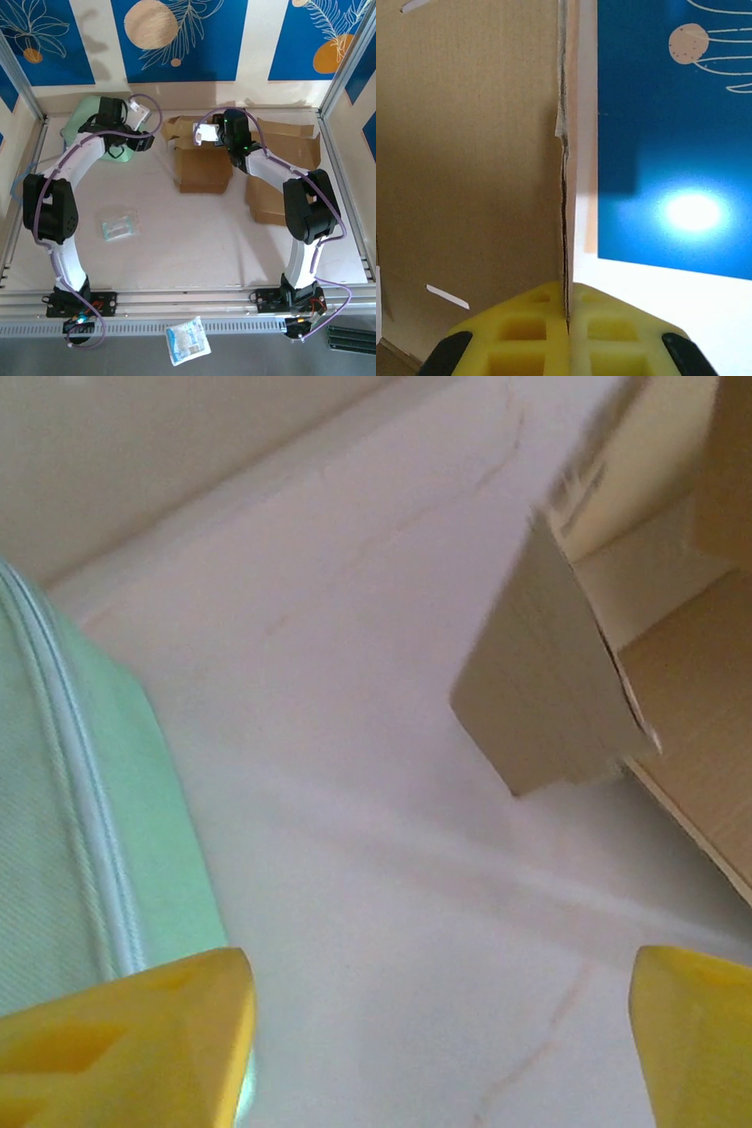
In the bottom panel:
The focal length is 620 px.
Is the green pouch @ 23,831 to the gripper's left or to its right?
For alignment with the green pouch @ 23,831, the direction of travel is left.
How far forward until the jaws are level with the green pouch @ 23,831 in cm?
In the gripper's forward direction, the gap from the tips to the green pouch @ 23,831 measures 7.7 centimeters.
